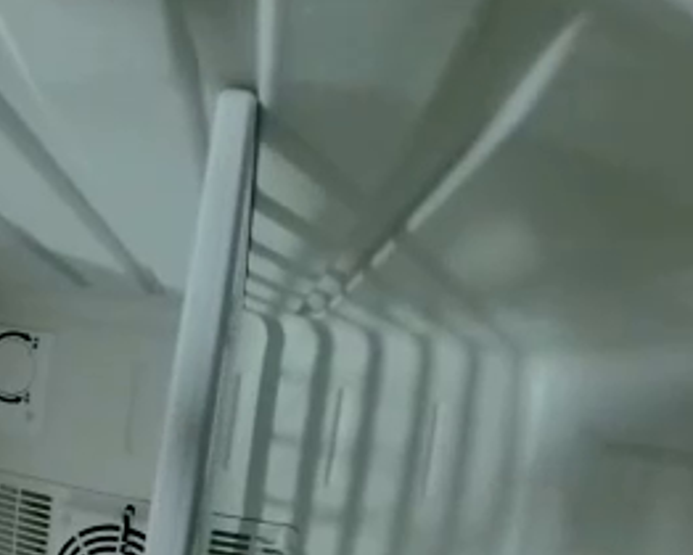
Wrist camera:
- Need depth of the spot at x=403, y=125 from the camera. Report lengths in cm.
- 10.2 cm
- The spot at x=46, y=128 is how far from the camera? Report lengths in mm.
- 81 mm
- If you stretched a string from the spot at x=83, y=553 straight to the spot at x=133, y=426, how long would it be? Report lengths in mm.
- 86 mm
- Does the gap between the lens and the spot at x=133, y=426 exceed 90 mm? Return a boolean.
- True
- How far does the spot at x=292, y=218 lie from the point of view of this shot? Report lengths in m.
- 0.128 m
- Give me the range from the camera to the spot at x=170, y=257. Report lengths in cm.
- 14.4 cm
